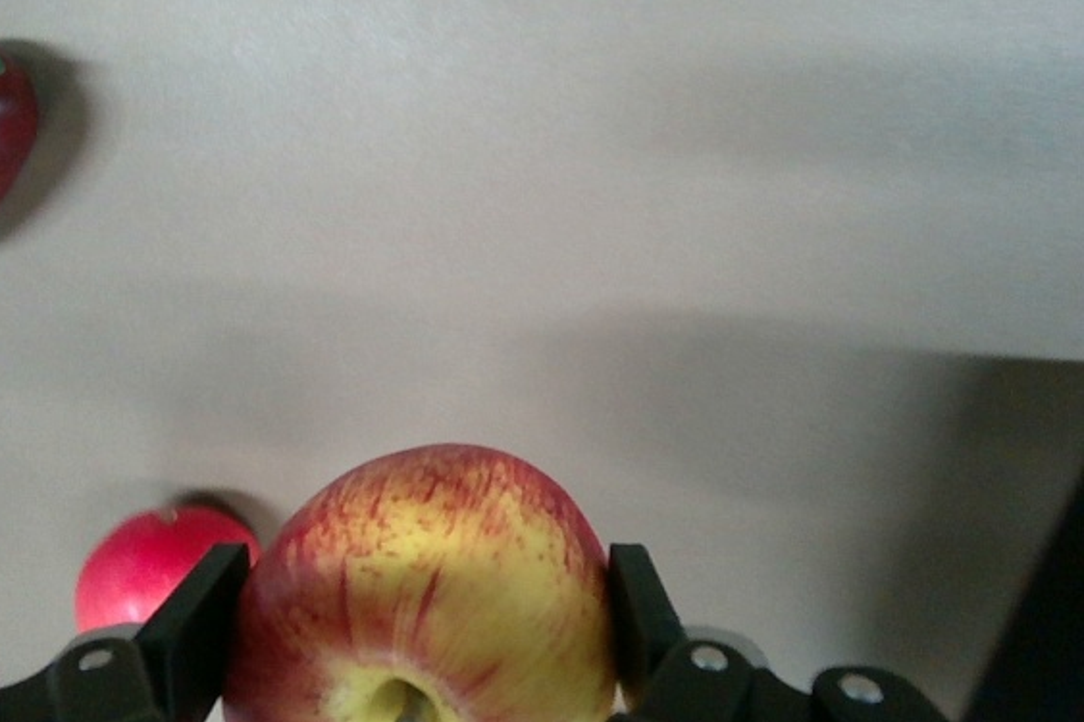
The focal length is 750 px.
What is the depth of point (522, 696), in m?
0.119
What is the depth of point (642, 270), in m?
0.284
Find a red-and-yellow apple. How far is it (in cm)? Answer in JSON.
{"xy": [422, 617], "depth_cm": 12.0}
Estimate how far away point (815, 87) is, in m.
0.254
